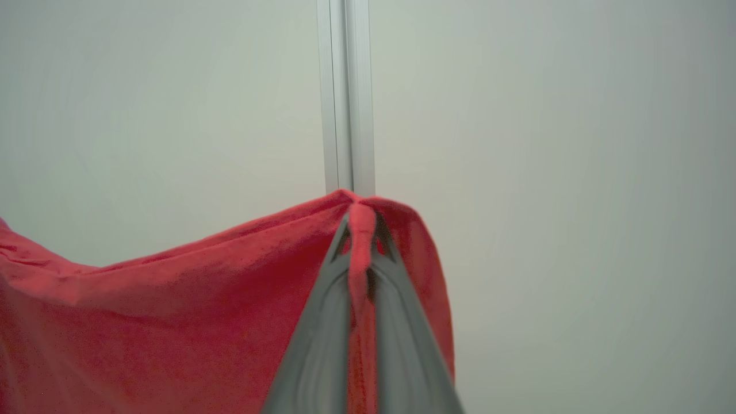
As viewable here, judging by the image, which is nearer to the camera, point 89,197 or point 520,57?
point 520,57

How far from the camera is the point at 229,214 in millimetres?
422

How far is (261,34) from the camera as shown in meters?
0.41

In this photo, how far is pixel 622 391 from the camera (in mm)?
312

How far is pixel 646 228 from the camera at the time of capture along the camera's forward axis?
0.990ft

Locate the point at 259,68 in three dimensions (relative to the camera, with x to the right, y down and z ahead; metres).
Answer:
(-0.158, -0.199, 0.409)

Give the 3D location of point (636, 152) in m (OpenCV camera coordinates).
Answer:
(0.303, -0.058, 0.304)

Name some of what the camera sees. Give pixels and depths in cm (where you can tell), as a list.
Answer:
- upright metal post [345, 92]: 38.4 cm
- red garment [173, 305]

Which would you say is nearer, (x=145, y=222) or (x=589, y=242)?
(x=589, y=242)

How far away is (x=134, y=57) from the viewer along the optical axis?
454mm

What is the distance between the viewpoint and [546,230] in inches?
12.78

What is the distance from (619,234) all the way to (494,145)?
171 mm

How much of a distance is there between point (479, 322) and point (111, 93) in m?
0.68

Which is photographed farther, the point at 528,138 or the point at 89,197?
the point at 89,197

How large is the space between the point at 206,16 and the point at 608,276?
2.157ft

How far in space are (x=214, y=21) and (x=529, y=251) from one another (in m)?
0.55

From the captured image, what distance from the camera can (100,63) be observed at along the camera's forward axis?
469 millimetres

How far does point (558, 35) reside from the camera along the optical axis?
1.042ft
